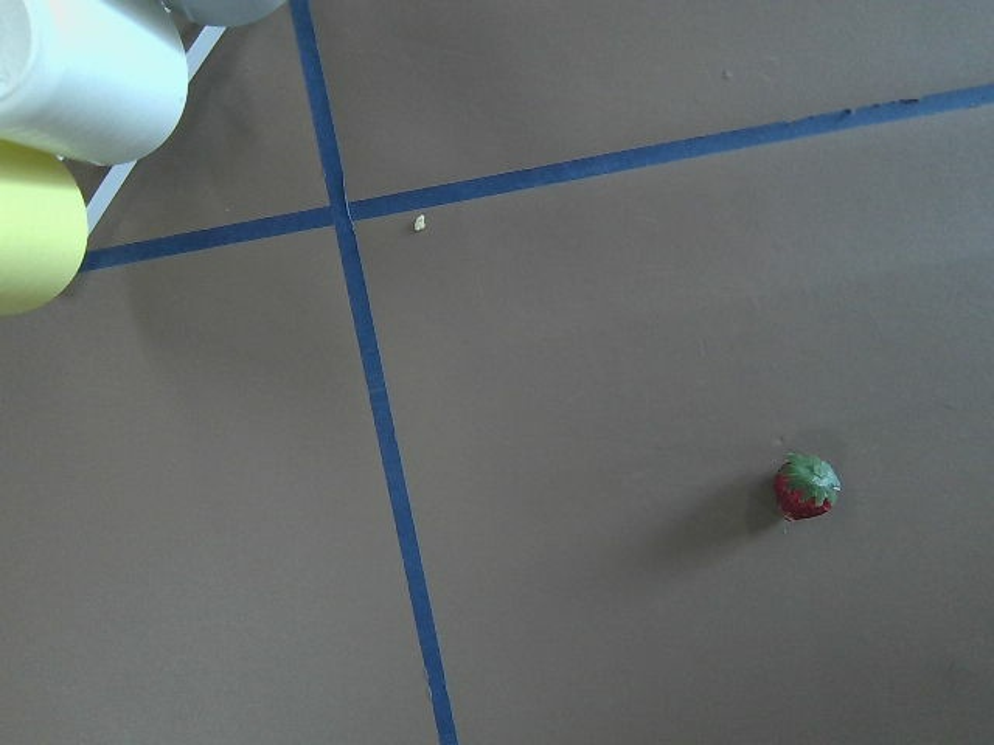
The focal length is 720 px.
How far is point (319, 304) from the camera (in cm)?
37.5
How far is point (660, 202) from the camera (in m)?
0.372
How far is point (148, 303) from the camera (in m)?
0.374
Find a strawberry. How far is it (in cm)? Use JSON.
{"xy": [805, 485], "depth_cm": 35.9}
